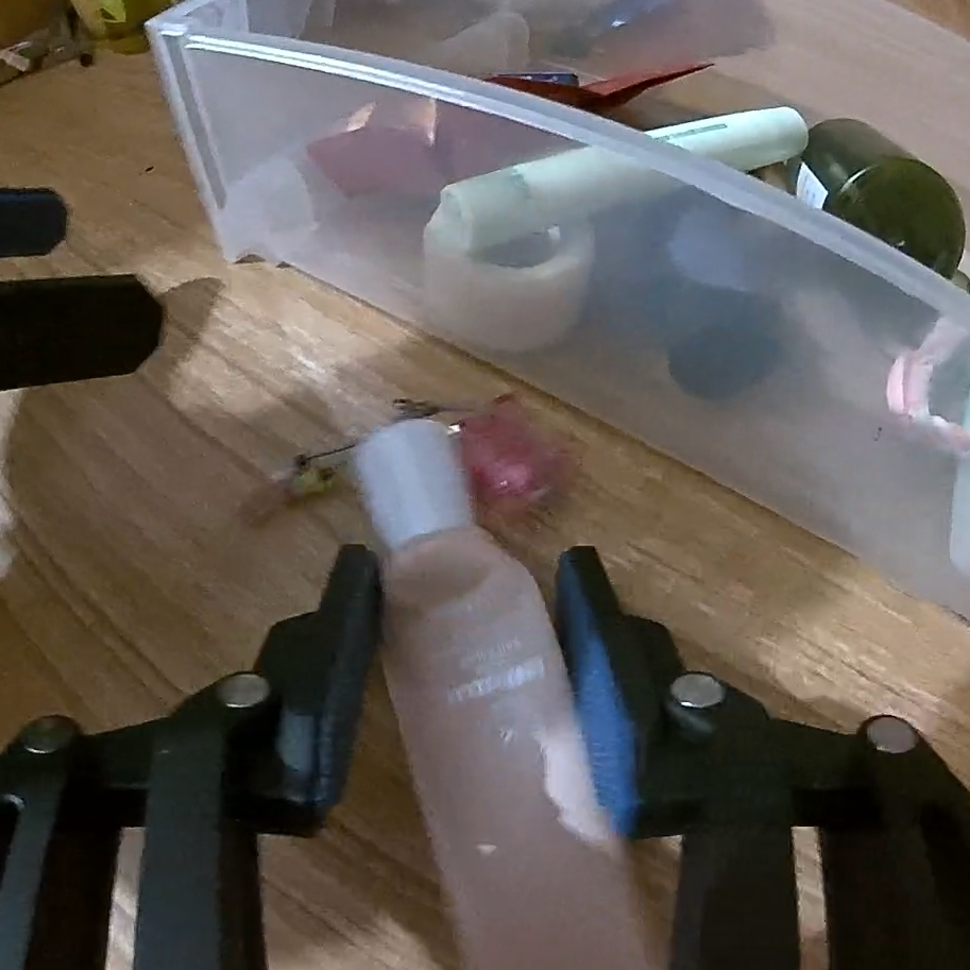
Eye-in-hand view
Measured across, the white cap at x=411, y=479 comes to 21 mm.
